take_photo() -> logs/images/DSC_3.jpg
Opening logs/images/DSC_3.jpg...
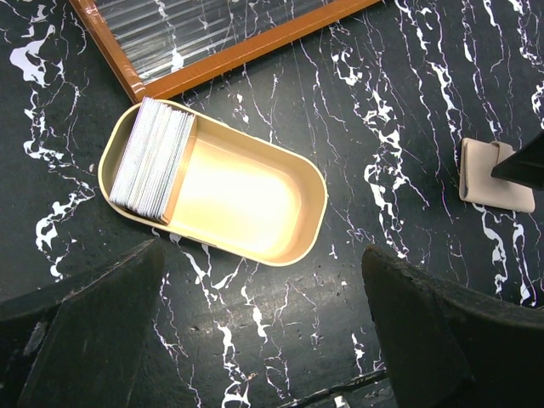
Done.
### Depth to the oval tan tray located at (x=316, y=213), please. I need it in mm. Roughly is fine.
The camera is 308 mm from the oval tan tray located at (x=316, y=213).

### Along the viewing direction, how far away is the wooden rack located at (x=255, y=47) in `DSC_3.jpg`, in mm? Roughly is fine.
Approximately 320 mm.

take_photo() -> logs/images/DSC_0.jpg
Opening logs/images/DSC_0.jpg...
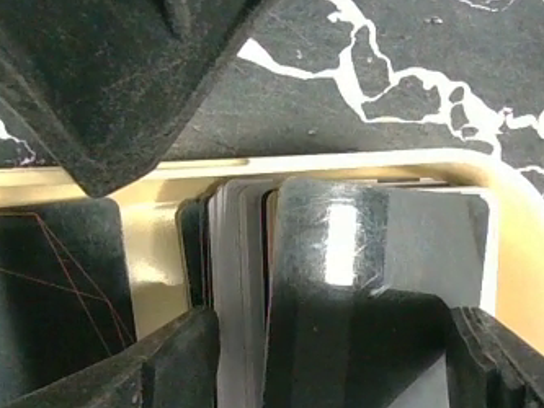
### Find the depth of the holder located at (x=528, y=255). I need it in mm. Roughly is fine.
The depth is 158 mm.

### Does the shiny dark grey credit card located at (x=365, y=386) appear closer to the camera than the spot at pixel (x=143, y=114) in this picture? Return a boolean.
false

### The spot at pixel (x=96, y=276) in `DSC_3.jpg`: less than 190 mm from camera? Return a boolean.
true

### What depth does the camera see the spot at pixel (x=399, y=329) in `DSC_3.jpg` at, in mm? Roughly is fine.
It's 107 mm away.

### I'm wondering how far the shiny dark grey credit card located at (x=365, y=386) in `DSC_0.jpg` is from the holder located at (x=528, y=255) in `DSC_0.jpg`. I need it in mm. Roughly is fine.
~56 mm

